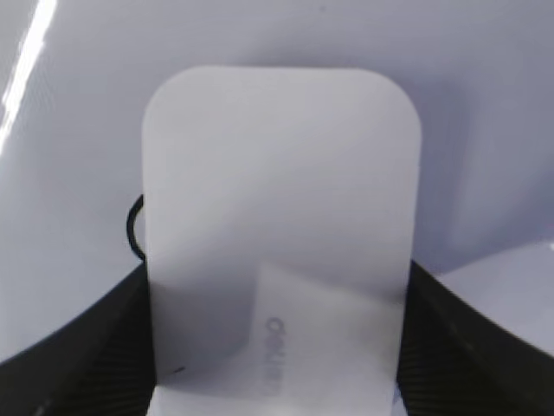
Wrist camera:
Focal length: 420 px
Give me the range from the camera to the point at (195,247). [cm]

The point at (195,247) sits about 9.8 cm away.

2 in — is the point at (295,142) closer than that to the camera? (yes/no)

No

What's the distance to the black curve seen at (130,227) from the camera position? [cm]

I'd say 14.0 cm.

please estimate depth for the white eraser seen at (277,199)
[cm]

Depth: 9.4 cm.

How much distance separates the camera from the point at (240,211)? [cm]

Depth: 9.5 cm.

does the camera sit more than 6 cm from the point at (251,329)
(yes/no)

Yes

